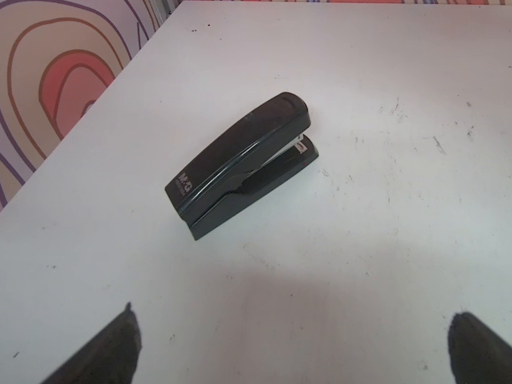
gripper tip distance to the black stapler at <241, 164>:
107 millimeters.
